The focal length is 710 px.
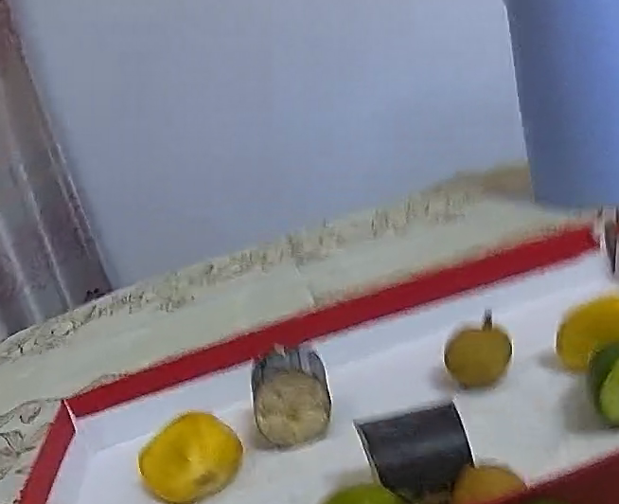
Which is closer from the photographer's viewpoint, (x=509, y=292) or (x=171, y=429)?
(x=171, y=429)

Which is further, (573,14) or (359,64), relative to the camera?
(359,64)

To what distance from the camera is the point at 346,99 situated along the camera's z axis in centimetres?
124.2

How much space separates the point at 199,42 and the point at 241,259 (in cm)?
72.5

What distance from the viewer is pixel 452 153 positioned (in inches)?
48.62

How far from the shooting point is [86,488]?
325mm

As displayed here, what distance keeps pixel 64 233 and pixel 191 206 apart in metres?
0.276

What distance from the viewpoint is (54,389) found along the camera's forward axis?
0.491 metres

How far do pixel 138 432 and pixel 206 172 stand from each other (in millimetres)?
1013

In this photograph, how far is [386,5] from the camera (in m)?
1.172

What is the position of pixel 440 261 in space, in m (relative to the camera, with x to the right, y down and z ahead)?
(0.094, 0.006, 0.507)

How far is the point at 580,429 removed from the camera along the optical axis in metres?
0.256

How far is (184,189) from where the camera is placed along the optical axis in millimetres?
1361

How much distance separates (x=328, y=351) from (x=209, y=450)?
0.102 meters

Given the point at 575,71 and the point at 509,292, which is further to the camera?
the point at 575,71

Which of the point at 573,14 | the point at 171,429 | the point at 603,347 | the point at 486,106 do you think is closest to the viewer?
the point at 603,347

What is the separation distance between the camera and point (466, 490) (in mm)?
208

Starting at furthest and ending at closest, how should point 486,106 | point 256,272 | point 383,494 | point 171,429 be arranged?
point 486,106, point 256,272, point 171,429, point 383,494

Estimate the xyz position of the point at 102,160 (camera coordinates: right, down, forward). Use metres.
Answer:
(-0.414, -0.192, 1.385)

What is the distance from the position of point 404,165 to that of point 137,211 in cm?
53.5

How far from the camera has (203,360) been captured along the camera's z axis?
14.43 inches

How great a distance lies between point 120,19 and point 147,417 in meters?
1.104

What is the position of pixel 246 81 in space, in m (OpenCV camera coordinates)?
(-0.116, -0.312, 1.270)
